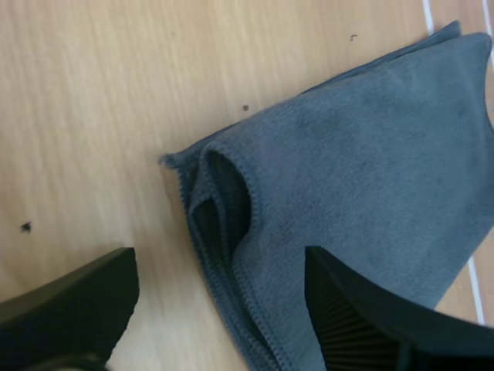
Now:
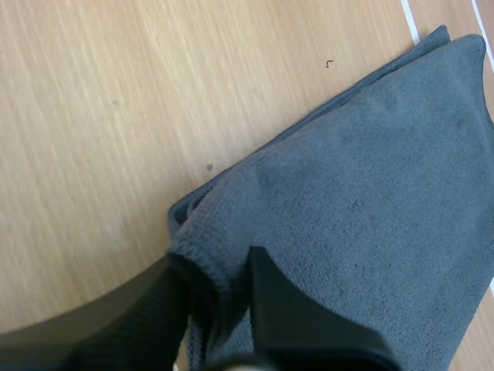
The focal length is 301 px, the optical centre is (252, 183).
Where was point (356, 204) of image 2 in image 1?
[365, 163]
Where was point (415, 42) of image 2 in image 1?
[430, 33]
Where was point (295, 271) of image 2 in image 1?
[310, 209]
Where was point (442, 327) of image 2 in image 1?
[426, 286]
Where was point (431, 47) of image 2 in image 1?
[444, 38]
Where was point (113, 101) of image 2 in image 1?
[172, 33]
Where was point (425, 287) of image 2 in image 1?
[416, 249]
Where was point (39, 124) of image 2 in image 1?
[111, 40]
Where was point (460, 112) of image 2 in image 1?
[463, 103]
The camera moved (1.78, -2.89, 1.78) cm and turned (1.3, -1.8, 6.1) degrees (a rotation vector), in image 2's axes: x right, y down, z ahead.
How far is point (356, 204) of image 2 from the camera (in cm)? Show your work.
In image 1: (365, 163)
Lens distortion: small
Corrected for the turn = (365, 163) rotated by (-1.3, 1.8, -6.1) degrees = (373, 157)
Shift in y = 157 - 204 = -47 px
Pixels from centre = 157 - 183 = -26 px
Depth = (focal length * move down - pixels from centre * move ahead) / shift = (301 * (-2.89) - (-26) * 1.78) / (-47) = (-869.89 - (-46.28)) / (-47) = -823.61 / (-47) = 17.5 cm
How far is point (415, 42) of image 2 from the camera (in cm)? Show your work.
In image 1: (430, 33)
Lens distortion: small
Corrected for the turn = (430, 33) rotated by (-1.3, 1.8, -6.1) degrees = (424, 20)
Shift in y = 20 - 42 = -22 px
Pixels from centre = 20 - 183 = -163 px
Depth = (focal length * move down - pixels from centre * move ahead) / shift = (301 * (-2.89) - (-163) * 1.78) / (-22) = (-869.89 - (-290.14)) / (-22) = -579.75 / (-22) = 26.4 cm
